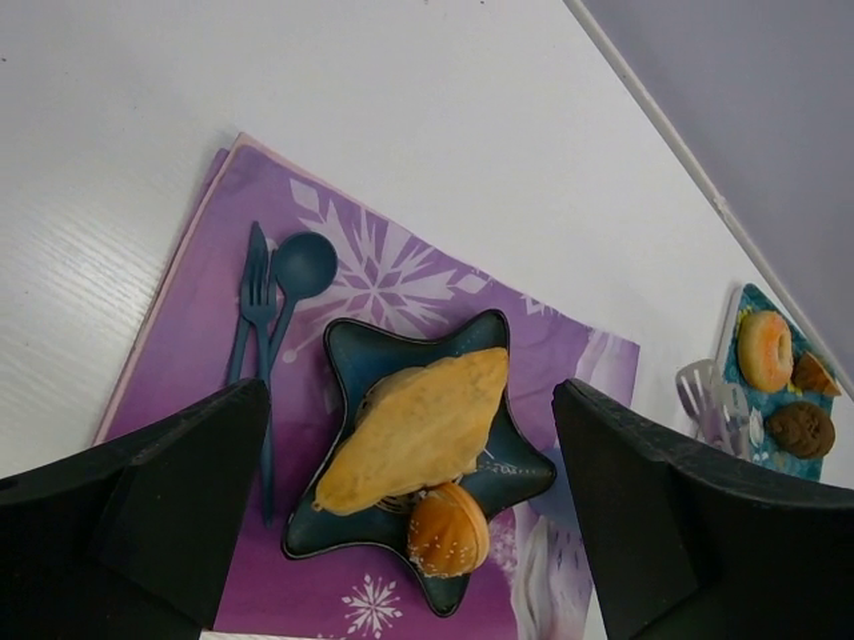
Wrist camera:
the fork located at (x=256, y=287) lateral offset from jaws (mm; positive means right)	-105
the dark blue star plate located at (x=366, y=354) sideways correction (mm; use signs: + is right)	-36
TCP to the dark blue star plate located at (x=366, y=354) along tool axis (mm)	123
